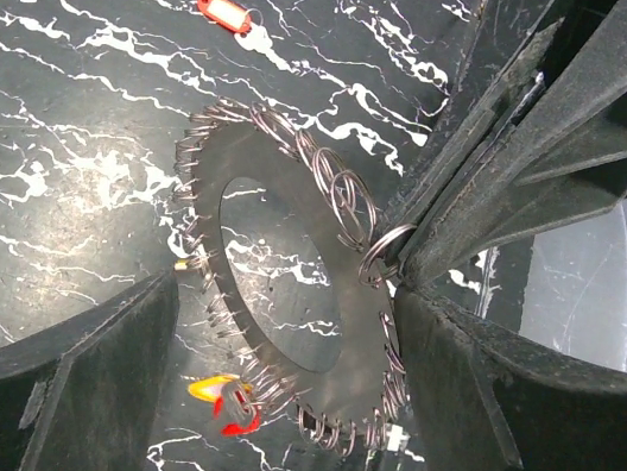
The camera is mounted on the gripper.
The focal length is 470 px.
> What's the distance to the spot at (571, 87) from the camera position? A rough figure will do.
Around 4 inches.
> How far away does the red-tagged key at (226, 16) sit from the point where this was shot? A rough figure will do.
I'd estimate 15 inches.
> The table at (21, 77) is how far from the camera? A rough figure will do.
Estimated at 13 inches.
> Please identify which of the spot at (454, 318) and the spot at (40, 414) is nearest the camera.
It's the spot at (40, 414).
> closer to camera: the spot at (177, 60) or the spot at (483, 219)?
The spot at (483, 219), it seems.
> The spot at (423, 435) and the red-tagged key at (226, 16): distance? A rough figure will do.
About 15 inches apart.
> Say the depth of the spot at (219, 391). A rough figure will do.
Roughly 14 inches.
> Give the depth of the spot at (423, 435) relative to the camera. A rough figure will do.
The depth is 5 inches.
